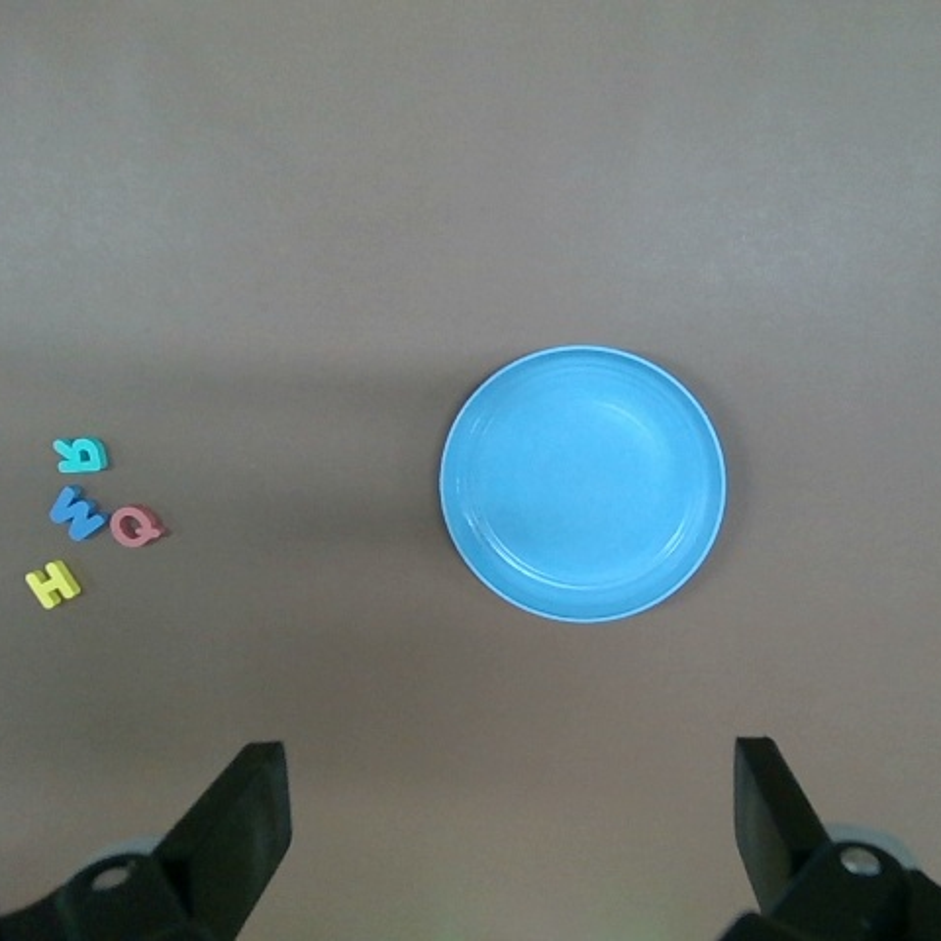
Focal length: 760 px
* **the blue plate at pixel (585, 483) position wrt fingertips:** Right by 3.0 centimeters / up by 0.9 centimeters / forward by 38.3 centimeters
